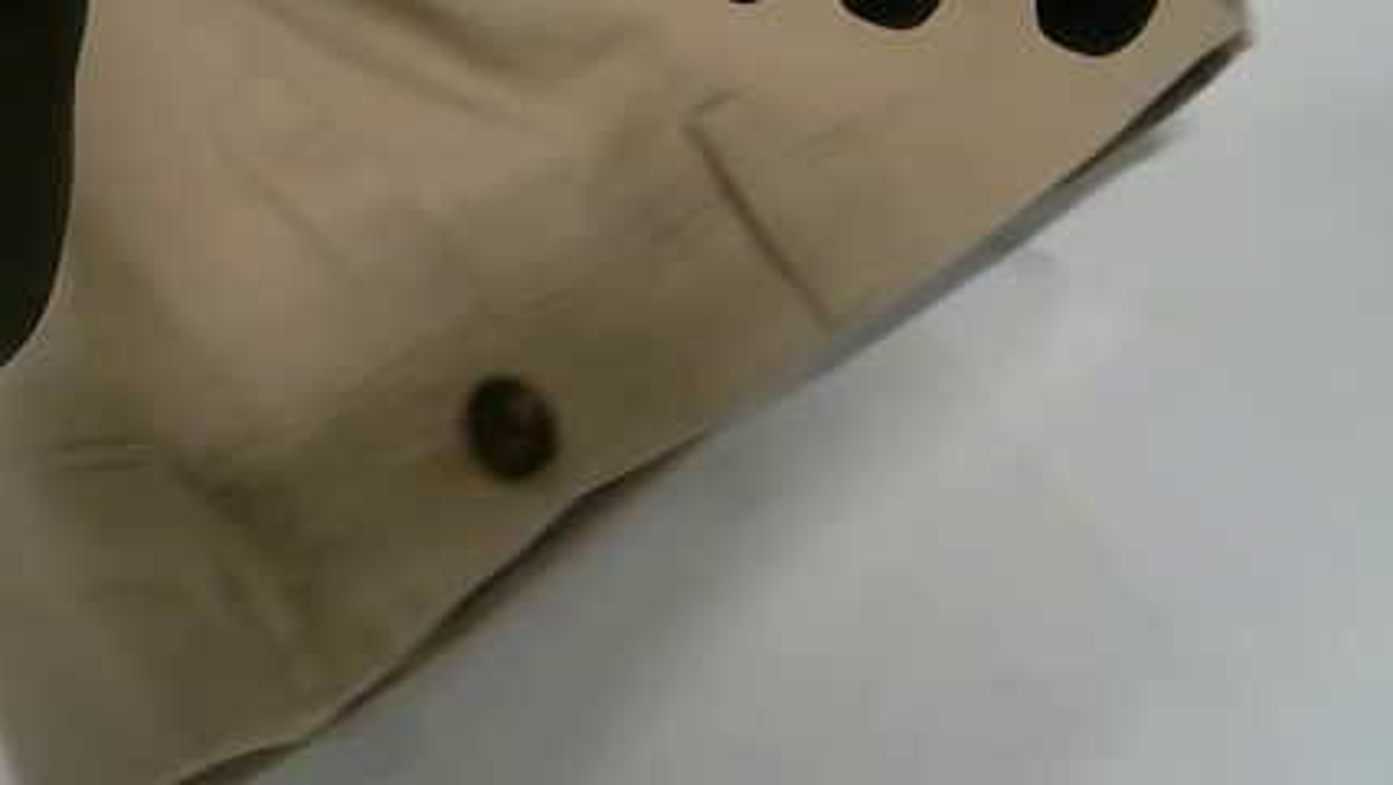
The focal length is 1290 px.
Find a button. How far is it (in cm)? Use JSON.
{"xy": [511, 423], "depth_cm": 25.3}
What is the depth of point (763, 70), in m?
0.325
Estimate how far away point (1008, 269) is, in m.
0.325
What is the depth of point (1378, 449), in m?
0.335
